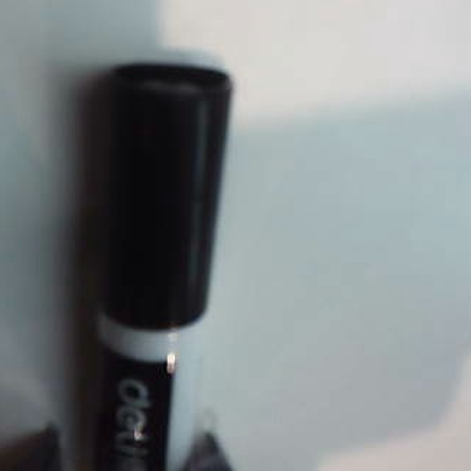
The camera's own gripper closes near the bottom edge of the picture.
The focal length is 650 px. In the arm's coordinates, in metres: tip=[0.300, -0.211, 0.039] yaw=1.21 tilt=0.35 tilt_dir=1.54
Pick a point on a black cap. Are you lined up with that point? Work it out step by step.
Black cap: pixel (171, 107)
Spot straight below the gripper: (127, 458)
Offset right in the image: about 0.005 m
Offset up in the image: about 0.053 m
Image right, in the arm's axes = (cos(yaw), sin(yaw)) = (cos(1.21), sin(1.21)) = (0.353, 0.936)
Image up, in the arm's axes = (-sin(yaw), cos(yaw)) = (-0.936, 0.353)
Move = offset right * image right + offset up * image up = 0.005 * (0.353, 0.936) + 0.053 * (-0.936, 0.353) = (-0.048, 0.023) m
New position = tip + move = (0.300, -0.211) + (-0.048, 0.023) = (0.252, -0.188) m
Distance to move = sqrt((-0.048)^2 + 0.023^2) = 0.053 m
Lined up (within 0.02 m)? 0.053 >= 0.02, so no
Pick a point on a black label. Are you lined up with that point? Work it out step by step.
Black label: pixel (136, 387)
Spot straight below the gripper: (127, 458)
Offset right in the image: about 0.001 m
Offset up in the image: about 0.015 m
Image right, in the arm's axes = (cos(yaw), sin(yaw)) = (cos(1.21), sin(1.21)) = (0.353, 0.936)
Image up, in the arm's axes = (-sin(yaw), cos(yaw)) = (-0.936, 0.353)
Move = offset right * image right + offset up * image up = 0.001 * (0.353, 0.936) + 0.015 * (-0.936, 0.353) = (-0.014, 0.006) m
New position = tip + move = (0.300, -0.211) + (-0.014, 0.006) = (0.286, -0.205) m
Distance to move = sqrt((-0.014)^2 + 0.006^2) = 0.015 m
Lined up (within 0.02 m)? 0.015 < 0.02, so yes
